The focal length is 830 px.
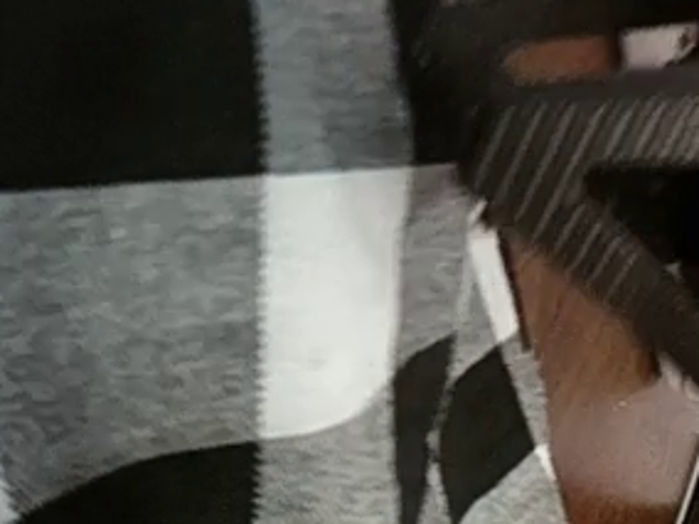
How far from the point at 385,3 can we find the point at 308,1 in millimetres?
22

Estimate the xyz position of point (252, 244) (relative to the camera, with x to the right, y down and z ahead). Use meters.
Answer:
(-0.012, -0.002, 0.103)

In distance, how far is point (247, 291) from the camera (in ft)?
0.340

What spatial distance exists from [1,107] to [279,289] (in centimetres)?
4.5

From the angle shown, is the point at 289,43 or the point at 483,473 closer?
the point at 289,43

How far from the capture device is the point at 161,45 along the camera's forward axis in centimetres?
8.9

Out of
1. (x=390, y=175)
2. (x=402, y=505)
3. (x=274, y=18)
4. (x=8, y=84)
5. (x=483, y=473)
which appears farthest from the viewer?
(x=483, y=473)

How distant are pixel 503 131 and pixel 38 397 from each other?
0.062 metres

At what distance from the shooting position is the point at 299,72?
107 mm

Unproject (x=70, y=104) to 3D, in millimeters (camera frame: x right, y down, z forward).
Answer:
(-29, -16, 81)

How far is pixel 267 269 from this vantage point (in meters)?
0.105

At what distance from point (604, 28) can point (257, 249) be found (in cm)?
7.2

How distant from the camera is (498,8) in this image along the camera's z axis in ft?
0.412

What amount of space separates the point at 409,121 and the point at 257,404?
52 millimetres

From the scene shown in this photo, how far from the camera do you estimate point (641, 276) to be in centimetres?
10.8

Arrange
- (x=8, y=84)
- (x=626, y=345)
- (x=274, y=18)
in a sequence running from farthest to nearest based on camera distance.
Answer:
(x=626, y=345) → (x=274, y=18) → (x=8, y=84)

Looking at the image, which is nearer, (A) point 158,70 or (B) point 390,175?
(A) point 158,70

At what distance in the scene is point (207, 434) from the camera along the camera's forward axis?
0.338 ft

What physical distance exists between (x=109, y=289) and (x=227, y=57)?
3.1 cm

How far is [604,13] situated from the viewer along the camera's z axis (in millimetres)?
130

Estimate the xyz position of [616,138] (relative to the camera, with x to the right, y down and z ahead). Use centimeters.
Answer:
(3.3, -1.4, 9.8)

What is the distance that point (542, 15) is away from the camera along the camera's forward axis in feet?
0.418

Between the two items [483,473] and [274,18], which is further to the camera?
[483,473]
